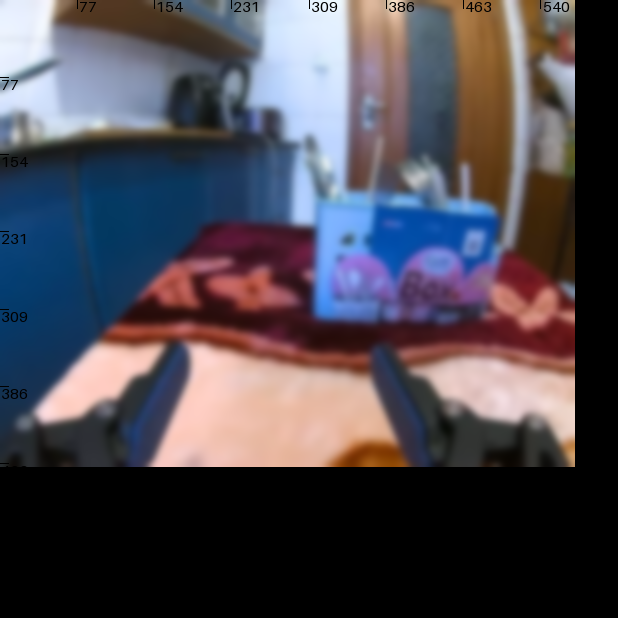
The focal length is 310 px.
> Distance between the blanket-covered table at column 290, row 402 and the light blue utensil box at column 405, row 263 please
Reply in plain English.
It's about 144 millimetres.
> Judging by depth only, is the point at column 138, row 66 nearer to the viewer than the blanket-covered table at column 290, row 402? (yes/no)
No
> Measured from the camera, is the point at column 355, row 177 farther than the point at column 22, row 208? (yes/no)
Yes
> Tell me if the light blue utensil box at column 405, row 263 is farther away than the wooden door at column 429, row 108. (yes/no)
No
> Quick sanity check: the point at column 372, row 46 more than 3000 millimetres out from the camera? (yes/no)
No
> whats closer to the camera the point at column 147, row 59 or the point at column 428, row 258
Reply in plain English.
the point at column 428, row 258
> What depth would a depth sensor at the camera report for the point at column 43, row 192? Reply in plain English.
440 millimetres from the camera.
